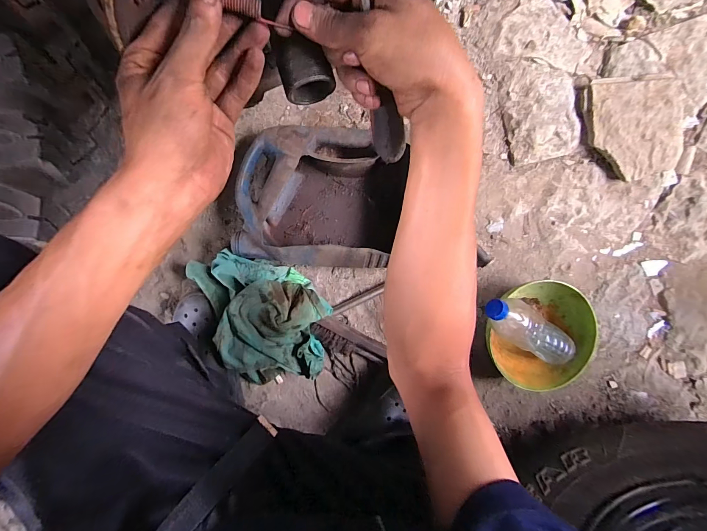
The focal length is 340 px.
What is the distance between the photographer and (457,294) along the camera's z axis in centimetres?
28.8

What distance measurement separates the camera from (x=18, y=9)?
436 mm

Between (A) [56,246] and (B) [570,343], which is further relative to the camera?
(B) [570,343]

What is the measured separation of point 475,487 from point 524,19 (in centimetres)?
75.2

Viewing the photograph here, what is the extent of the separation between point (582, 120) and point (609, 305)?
34.8cm

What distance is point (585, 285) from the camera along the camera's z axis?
0.65 metres

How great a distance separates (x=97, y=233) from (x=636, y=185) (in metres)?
0.83

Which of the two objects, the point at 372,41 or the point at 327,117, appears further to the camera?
the point at 327,117

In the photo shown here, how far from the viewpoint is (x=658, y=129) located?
608mm

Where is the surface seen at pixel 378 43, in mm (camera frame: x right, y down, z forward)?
(15, -134, 204)

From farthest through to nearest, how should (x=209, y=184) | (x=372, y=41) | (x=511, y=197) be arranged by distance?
(x=511, y=197) → (x=209, y=184) → (x=372, y=41)

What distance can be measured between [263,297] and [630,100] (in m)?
0.73

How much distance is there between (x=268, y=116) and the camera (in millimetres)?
634

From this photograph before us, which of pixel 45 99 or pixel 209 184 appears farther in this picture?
pixel 45 99

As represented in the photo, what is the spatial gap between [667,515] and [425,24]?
637mm

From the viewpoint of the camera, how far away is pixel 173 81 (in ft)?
0.65

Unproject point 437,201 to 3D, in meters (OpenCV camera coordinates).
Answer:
(0.067, -0.051, 0.268)

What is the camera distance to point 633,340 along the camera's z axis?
64.4 centimetres

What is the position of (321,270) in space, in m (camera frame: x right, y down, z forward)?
(-0.061, 0.009, 0.647)

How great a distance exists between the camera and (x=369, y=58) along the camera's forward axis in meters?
0.21

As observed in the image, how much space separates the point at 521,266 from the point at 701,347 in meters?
0.37

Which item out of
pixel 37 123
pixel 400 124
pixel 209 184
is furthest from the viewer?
pixel 37 123

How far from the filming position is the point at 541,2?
62.4 centimetres
